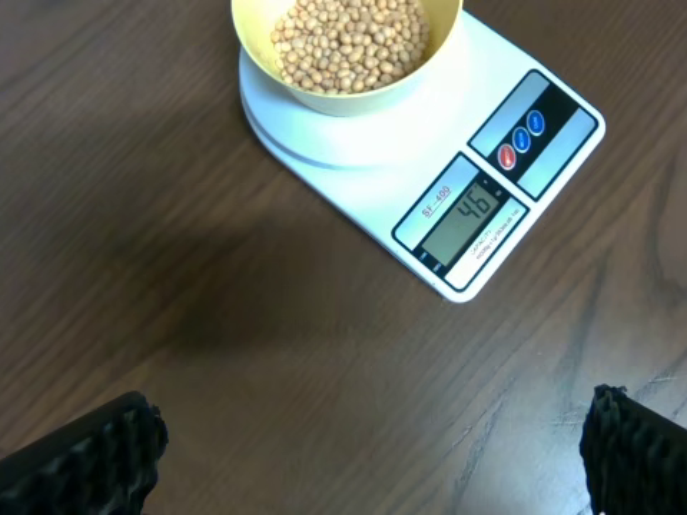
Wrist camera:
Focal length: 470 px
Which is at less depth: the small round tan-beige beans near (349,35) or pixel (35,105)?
the small round tan-beige beans near (349,35)
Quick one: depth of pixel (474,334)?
10.8 inches
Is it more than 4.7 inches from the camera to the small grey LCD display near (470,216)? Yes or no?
yes
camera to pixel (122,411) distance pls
3.6 inches
